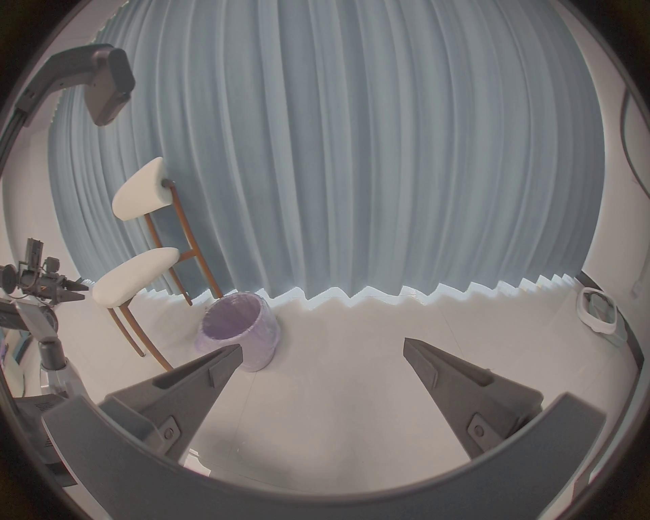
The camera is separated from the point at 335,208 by 26.7 in.
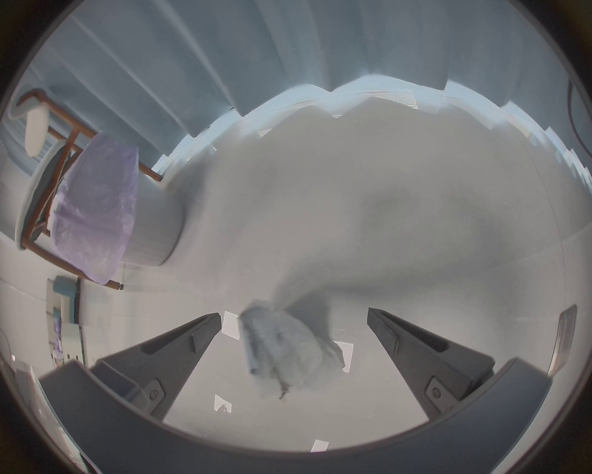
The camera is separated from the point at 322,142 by 9.5 in.
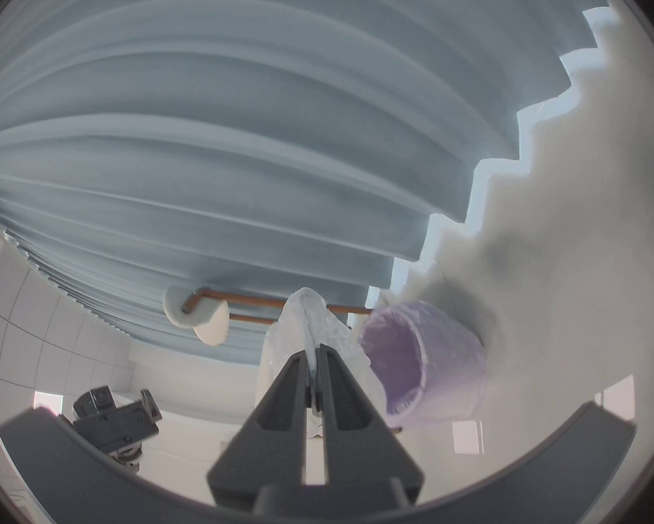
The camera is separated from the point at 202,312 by 19.2 in.
